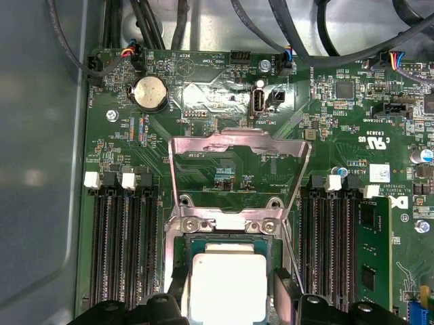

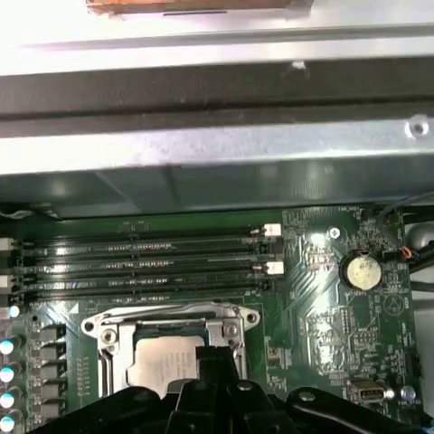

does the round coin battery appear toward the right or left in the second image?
right
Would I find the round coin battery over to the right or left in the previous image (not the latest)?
left
